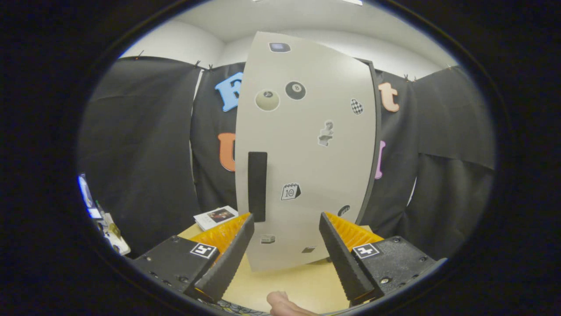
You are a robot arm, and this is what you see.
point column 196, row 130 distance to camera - 37.8 inches.
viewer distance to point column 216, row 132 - 38.1 inches.
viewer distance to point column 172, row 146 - 32.3 inches.
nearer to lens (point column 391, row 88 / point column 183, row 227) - Point column 391, row 88.
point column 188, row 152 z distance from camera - 37.6 inches.
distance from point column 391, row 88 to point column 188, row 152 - 64.1 inches.
